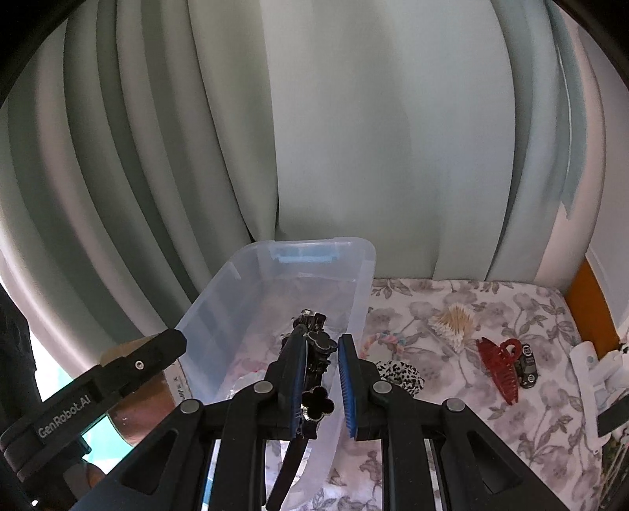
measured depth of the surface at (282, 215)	40.5 cm
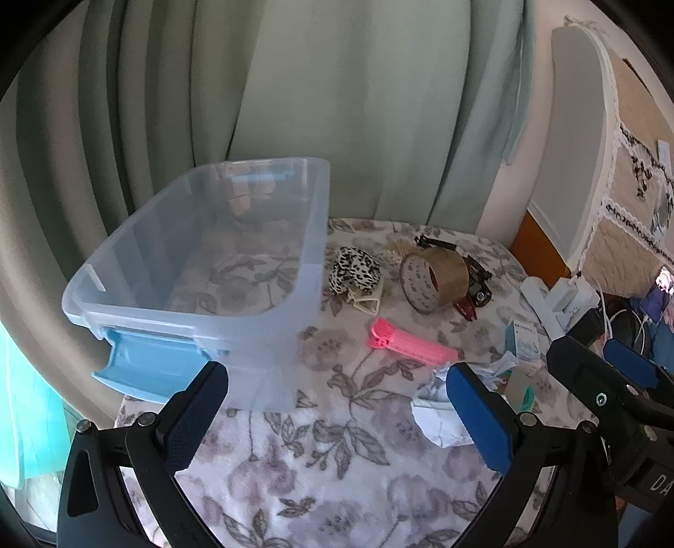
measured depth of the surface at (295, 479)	18.2 cm
